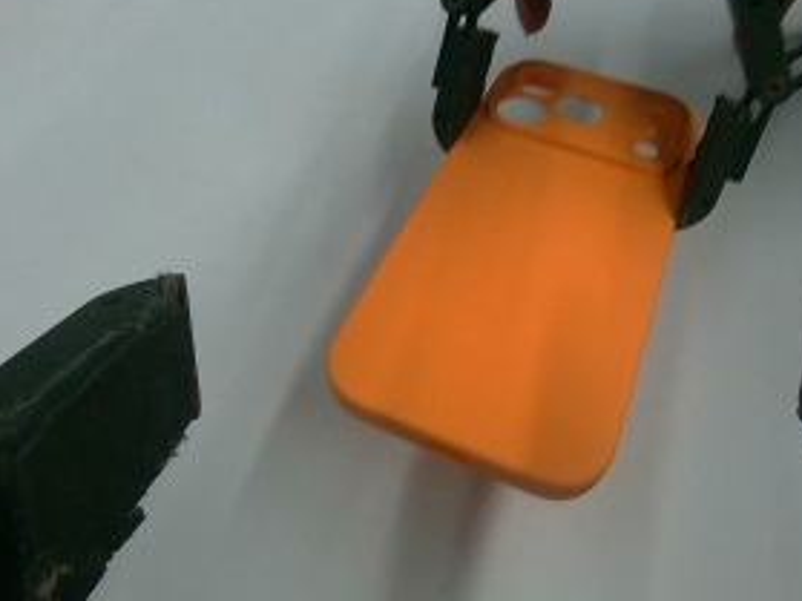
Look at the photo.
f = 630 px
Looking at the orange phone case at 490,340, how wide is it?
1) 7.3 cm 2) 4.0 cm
1

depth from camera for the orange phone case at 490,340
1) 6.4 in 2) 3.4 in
1

